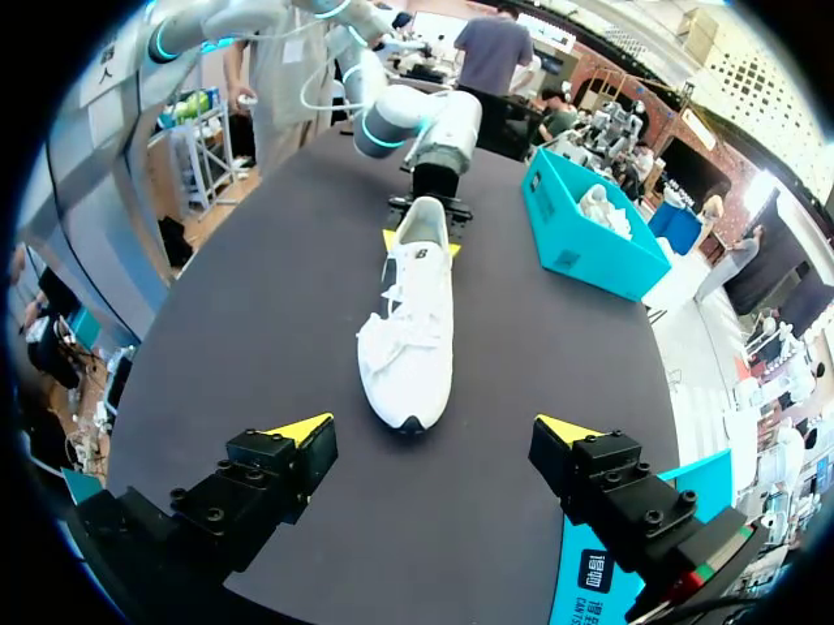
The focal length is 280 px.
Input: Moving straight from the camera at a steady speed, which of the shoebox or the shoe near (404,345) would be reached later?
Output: the shoebox
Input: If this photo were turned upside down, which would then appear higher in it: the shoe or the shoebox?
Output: the shoe
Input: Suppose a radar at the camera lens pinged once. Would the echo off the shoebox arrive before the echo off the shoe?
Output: no
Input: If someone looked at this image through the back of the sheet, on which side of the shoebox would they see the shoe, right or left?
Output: right
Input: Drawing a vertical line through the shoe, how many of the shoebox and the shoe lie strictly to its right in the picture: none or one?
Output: one
